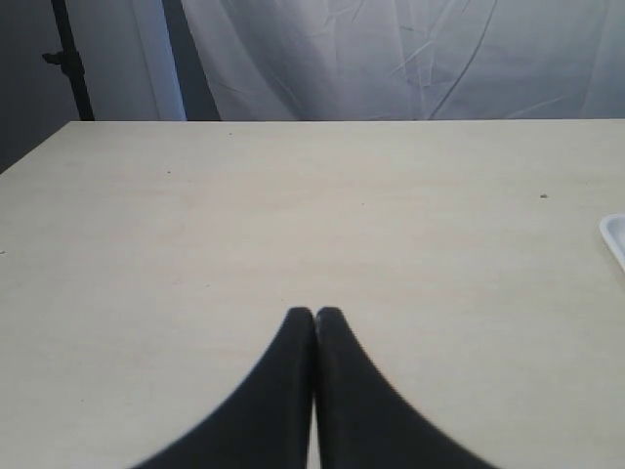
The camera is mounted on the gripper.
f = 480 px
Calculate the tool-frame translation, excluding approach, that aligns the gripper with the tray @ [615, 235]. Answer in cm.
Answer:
Right by 26.0 centimeters, then down by 9.3 centimeters
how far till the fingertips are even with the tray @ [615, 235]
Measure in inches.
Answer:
11.1 inches
